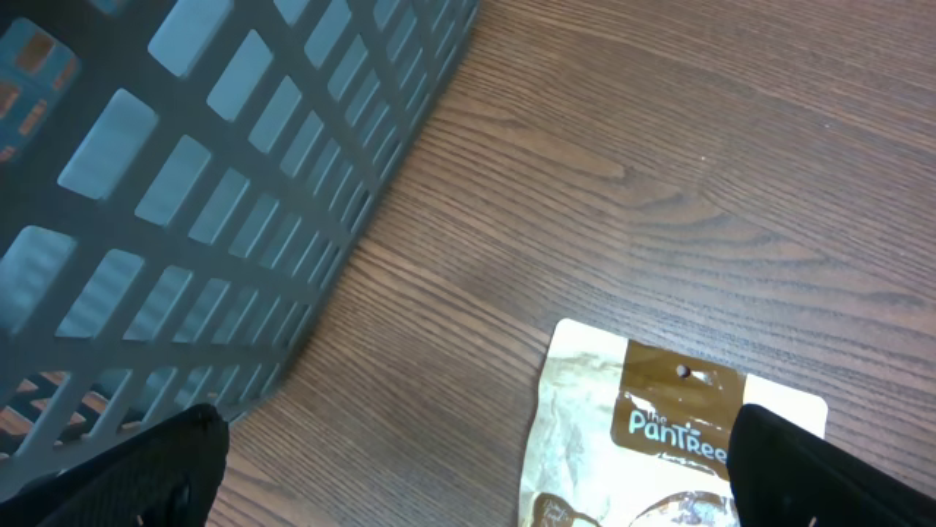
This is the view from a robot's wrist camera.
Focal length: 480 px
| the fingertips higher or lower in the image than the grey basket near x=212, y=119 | Lower |
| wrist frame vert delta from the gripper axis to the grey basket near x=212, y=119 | 5.0 centimetres up |
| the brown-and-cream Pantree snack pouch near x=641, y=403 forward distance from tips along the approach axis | 13.4 centimetres |
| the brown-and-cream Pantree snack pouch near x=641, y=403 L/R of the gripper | Right |
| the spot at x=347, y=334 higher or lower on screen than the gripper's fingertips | Higher |
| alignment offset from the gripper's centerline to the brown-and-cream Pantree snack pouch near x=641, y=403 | 9.6 centimetres right and 11.4 centimetres down |
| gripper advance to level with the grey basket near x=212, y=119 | 7.3 centimetres |
